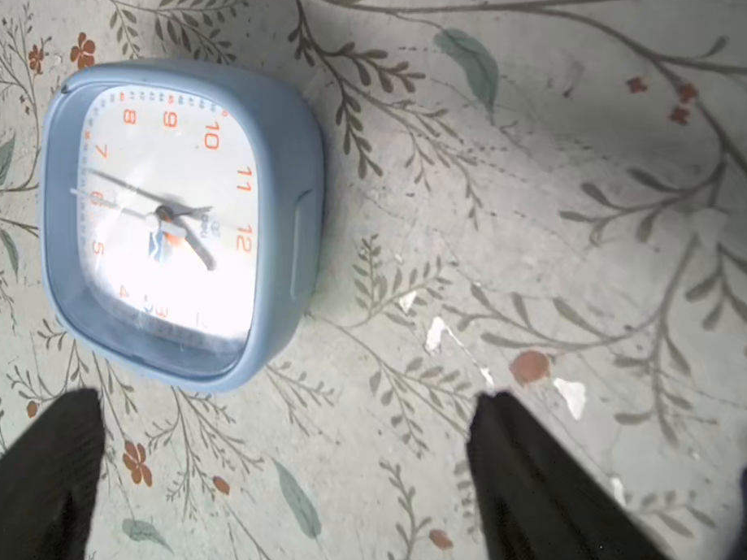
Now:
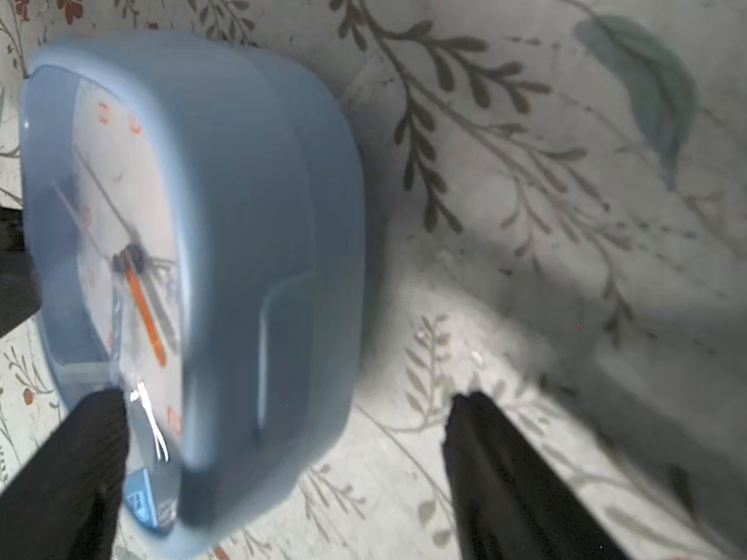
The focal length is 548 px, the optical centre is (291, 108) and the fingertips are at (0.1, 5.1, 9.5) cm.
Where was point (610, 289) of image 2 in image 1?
[468, 191]
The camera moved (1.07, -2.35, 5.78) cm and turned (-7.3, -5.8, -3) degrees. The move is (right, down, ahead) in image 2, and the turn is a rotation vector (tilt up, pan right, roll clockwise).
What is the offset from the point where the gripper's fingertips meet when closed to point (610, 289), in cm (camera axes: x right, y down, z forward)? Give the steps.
Same point in image 1: (468, 191)
Lens distortion: small
Without the rotation = (468, 191) rotated by (7.3, 5.8, 3) degrees = (526, 133)
Disparity in y = 133 - 289 = -156 px
Pixels from centre = 133 - 108 = 25 px
Depth = (focal length * move down - pixels from centre * move ahead) / disparity = (548 * (-2.35) - 25 * 5.78) / (-156) = (-1287.8 - 144.5) / (-156) = -1432.3 / (-156) = 9.2 cm
Right of the camera: about 5.4 cm
Down from the camera: about 2.8 cm
From the fingertips = (right, down, depth) - fingertips = (5.4, 2.8, 9.2) - (0.1, 5.1, 9.5) = (5.3, -2.3, -0.3) cm
Between the fingers? no
